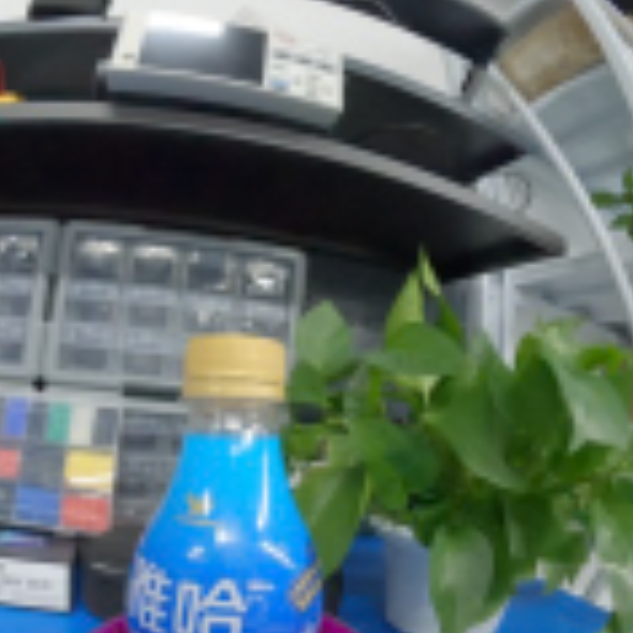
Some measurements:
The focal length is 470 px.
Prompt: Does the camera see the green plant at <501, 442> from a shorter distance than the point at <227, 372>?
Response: No.

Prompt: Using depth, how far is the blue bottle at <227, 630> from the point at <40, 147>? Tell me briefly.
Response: The blue bottle at <227, 630> and the point at <40, 147> sit about 18.7 in from each other.

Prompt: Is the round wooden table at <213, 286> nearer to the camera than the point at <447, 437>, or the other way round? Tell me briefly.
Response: I can't tell, because I don't see any round wooden table.

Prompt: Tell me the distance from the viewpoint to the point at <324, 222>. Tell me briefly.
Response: The point at <324, 222> lies at roughly 23.9 in from the camera.

